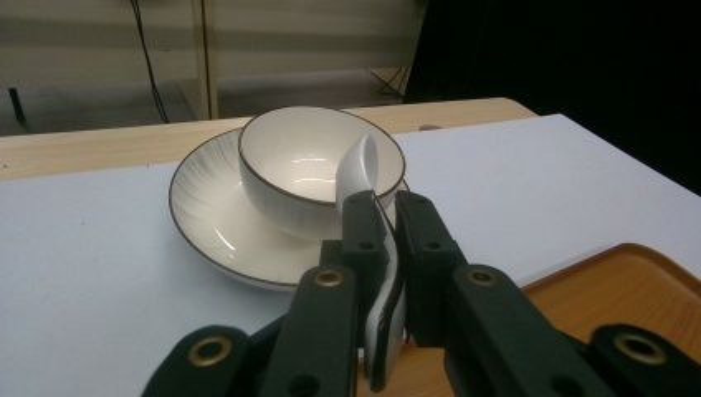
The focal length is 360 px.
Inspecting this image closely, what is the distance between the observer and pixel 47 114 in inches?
54.66

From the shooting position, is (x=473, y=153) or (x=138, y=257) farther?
(x=473, y=153)

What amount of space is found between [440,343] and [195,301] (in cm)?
18.4

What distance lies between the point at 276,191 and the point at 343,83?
206.6cm

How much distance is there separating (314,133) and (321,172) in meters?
0.032

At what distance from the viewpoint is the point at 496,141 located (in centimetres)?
45.9

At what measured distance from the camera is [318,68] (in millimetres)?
1535

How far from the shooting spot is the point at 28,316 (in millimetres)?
194

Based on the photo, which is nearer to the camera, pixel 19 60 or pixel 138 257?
pixel 138 257

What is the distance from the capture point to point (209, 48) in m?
1.302

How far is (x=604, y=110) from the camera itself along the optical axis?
1.073 meters

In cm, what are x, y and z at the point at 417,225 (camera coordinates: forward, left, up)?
(8.7, -1.6, -0.7)

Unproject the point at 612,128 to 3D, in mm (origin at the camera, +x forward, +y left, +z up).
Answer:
(1065, -791, 209)

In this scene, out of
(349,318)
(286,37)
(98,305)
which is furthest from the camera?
(286,37)

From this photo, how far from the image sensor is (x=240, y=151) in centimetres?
21.9

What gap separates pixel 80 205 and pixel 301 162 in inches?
6.45

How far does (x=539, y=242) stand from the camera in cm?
32.5
